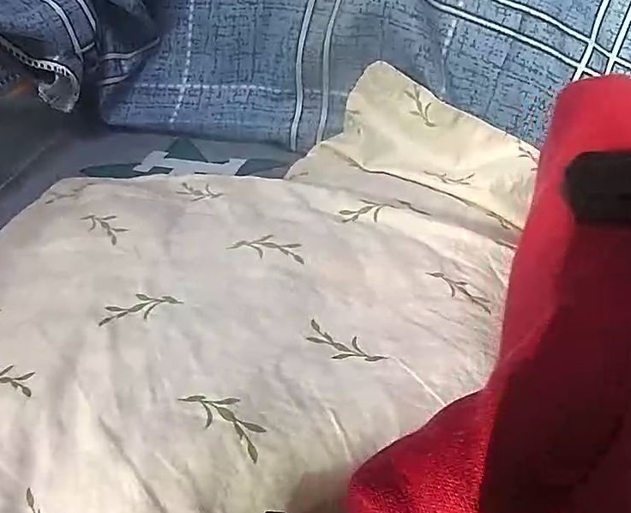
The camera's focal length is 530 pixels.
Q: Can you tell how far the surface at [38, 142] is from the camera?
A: 0.257 metres
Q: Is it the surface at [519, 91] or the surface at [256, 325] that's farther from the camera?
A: The surface at [519, 91]
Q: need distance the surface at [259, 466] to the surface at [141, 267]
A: 0.087 metres
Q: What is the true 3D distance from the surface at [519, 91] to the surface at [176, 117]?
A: 0.187 metres
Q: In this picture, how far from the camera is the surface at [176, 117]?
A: 0.296 metres
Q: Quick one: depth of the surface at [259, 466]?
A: 0.125 metres
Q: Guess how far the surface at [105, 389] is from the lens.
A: 0.138 metres
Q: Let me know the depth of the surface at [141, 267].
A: 0.180 metres
